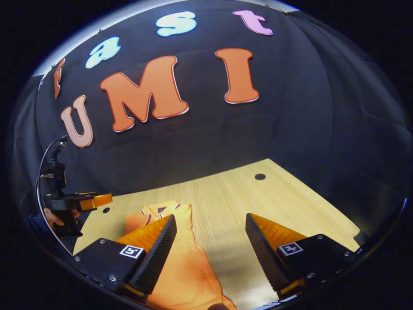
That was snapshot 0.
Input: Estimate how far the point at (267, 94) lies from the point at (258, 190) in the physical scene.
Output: 48.3cm
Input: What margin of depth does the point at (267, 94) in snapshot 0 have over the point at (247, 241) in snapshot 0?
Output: 23.2cm
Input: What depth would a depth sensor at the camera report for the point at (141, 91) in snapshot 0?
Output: 45.4cm
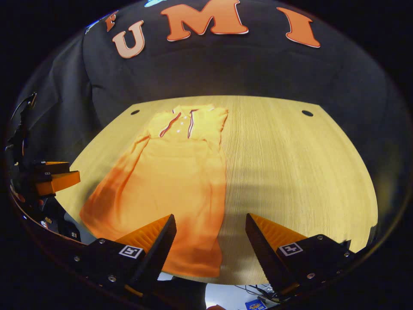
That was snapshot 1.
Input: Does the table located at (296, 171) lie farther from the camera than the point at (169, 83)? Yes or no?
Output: no
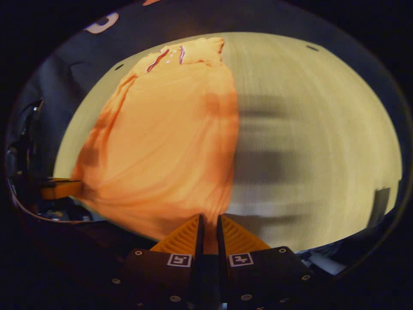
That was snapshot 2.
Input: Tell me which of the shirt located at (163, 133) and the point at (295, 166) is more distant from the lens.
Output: the shirt located at (163, 133)
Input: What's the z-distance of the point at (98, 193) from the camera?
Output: 16.6cm
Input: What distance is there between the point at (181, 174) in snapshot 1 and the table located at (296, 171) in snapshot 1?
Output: 24.7cm
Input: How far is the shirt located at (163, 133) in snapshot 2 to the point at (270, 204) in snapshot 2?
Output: 16.4cm
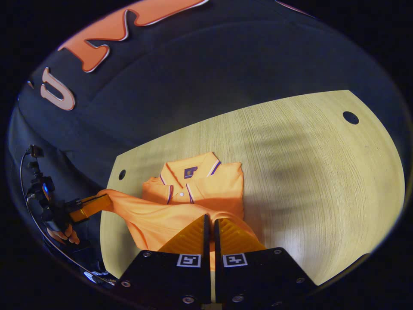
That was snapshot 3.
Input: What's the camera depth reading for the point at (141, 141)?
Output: 55.1cm
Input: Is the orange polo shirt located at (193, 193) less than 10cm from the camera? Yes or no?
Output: no
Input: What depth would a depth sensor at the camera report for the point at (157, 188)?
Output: 35.1cm
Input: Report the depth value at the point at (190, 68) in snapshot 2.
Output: 23.6cm
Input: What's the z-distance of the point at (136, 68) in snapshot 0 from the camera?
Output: 39.9cm
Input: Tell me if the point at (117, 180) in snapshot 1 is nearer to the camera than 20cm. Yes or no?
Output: no
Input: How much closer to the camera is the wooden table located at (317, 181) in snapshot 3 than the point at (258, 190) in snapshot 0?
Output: 32.8cm
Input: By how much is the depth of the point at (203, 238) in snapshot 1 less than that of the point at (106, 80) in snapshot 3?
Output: 7.0cm
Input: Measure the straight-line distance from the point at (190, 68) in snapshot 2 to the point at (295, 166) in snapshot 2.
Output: 27.7cm
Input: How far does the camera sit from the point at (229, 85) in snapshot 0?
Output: 49.8cm
